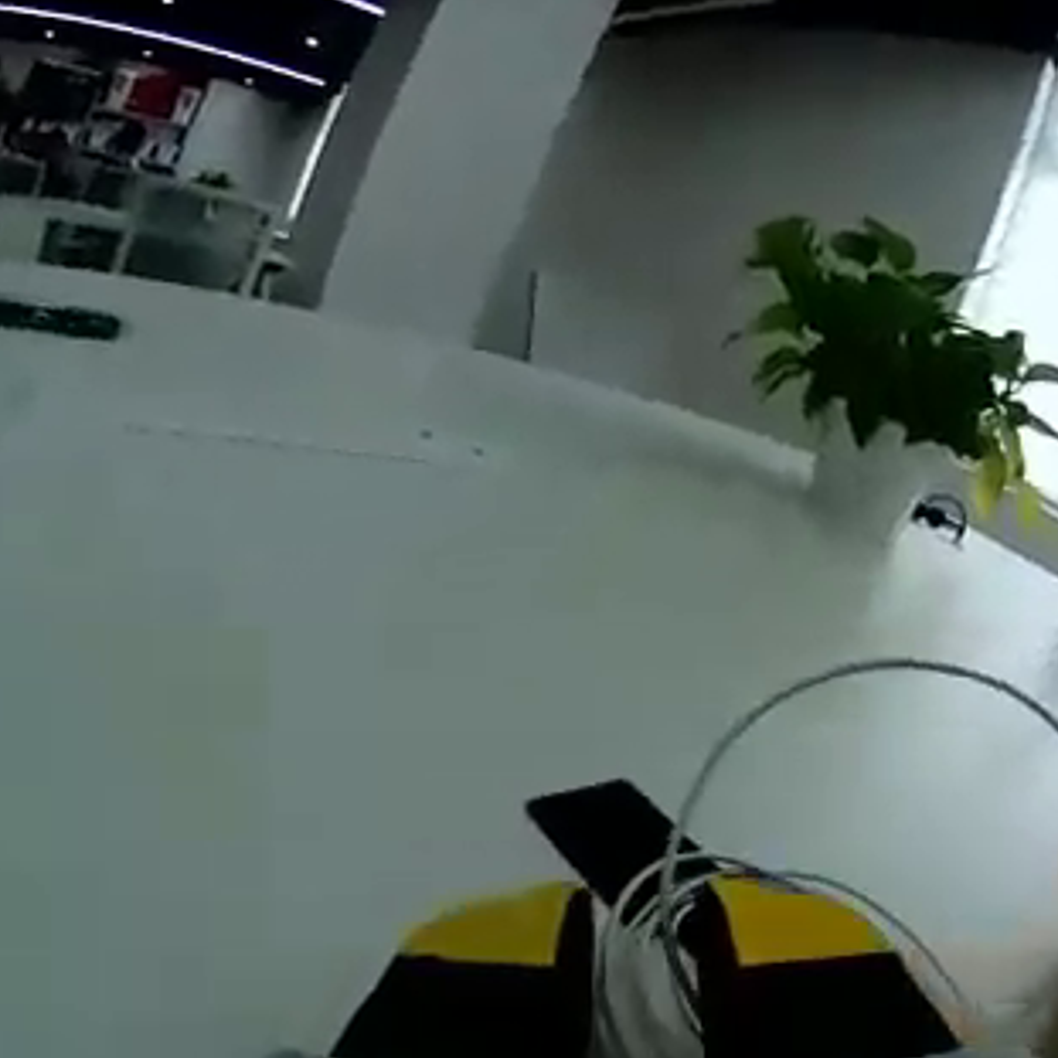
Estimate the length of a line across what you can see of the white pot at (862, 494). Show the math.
True size ≈ 12.9 cm
Edges: (816, 456), (914, 505)
Size in pixels = √((914 − 816)² + (505 − 456)²) = 110 px
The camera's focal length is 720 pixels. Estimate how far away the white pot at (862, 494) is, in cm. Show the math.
Distance from the camera = focal length × true size ÷ size in pixels = 720 × 12.9 ÷ 110 = 84.4 cm
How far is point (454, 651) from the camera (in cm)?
21.8
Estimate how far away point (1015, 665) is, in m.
0.494
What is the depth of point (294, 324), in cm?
70.1
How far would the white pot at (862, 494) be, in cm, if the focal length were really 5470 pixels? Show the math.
Distance from the camera = focal length × true size ÷ size in pixels = 5470 × 12.9 ÷ 110 = 641.5 cm
